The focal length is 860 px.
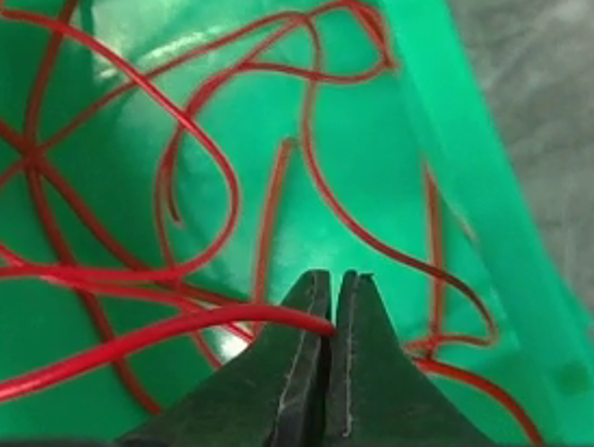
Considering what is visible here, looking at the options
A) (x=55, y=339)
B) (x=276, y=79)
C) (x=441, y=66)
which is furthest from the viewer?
(x=276, y=79)

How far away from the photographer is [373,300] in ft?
0.421

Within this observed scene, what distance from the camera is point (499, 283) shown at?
0.502ft

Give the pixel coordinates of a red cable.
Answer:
[29, 367]

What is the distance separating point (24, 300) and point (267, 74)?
0.082 m

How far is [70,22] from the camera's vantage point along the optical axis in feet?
0.731

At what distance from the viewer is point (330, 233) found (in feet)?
0.758

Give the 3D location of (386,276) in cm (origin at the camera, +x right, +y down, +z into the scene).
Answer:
(2.5, 1.4, 23.2)

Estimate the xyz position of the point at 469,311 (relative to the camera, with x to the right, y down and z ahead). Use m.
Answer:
(0.047, 0.024, 0.230)

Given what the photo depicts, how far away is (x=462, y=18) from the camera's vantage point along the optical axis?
0.216 metres

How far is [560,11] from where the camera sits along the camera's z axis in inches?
8.35

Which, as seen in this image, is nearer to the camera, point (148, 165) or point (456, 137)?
point (456, 137)

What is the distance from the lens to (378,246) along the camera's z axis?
227 mm

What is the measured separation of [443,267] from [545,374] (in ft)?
0.246

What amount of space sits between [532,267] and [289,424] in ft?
0.265

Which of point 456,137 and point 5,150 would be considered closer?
point 456,137

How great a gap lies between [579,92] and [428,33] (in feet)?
0.294

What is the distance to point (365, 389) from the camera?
0.092 metres
